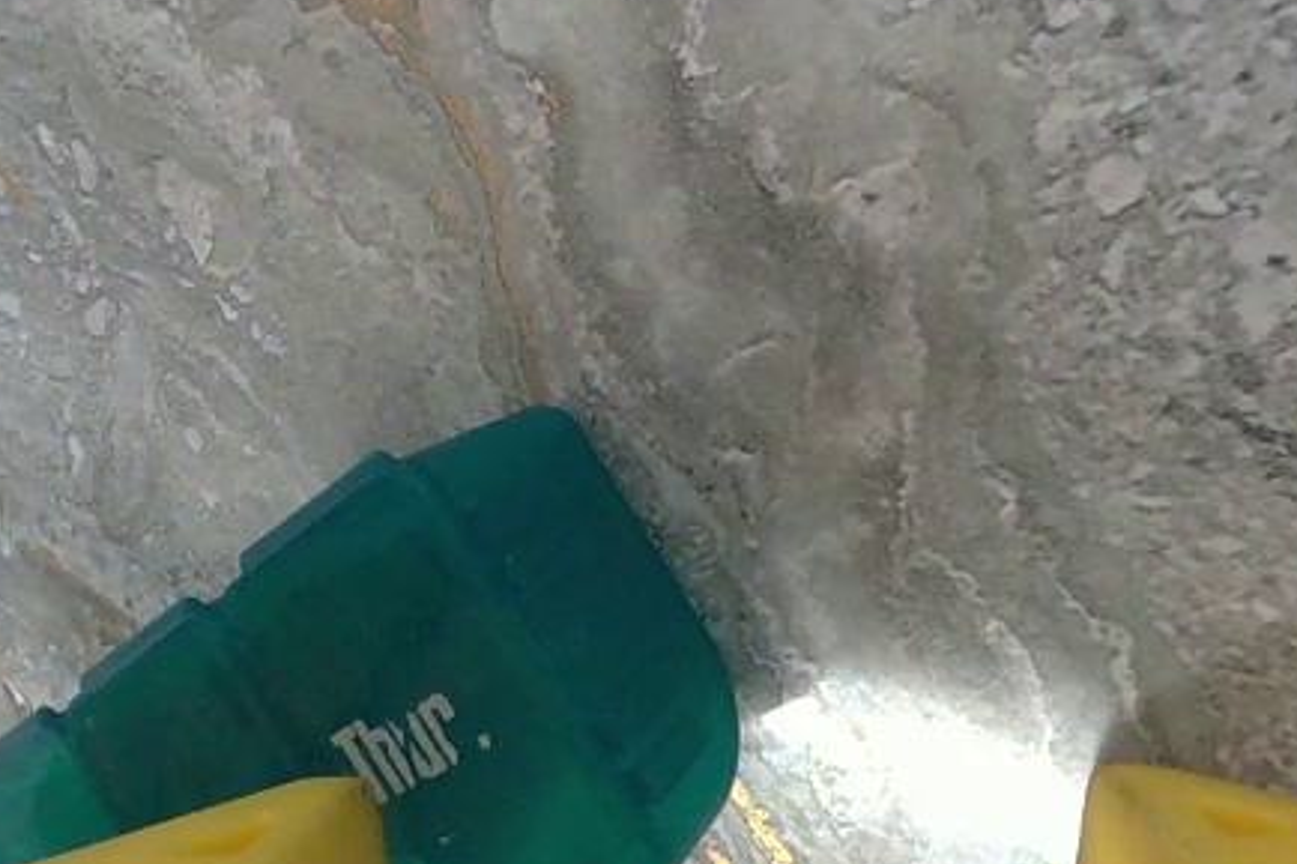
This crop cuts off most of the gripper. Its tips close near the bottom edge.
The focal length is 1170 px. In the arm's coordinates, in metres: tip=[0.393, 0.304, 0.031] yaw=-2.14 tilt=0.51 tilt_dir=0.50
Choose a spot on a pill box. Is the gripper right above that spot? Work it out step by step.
Pill box: at (449, 686)
Going straight down, the gripper lands at: (734, 825)
Gap right in the image: about -0.018 m
Gap up in the image: about 0.013 m
Image right, in the arm's axes = (cos(yaw), sin(yaw)) = (cos(-2.14), sin(-2.14)) = (-0.539, -0.842)
Image up, in the arm's axes = (-sin(yaw), cos(yaw)) = (0.842, -0.539)
Move = gap right * image right + gap up * image up = -0.018 * (-0.539, -0.842) + 0.013 * (0.842, -0.539) = (0.021, 0.008) m
New position = tip + move = (0.393, 0.304) + (0.021, 0.008) = (0.414, 0.312) m
Length of the move = sqrt(0.021^2 + 0.008^2) = 0.022 m
Lined up (within 0.02 m)? 0.022 >= 0.02, so no
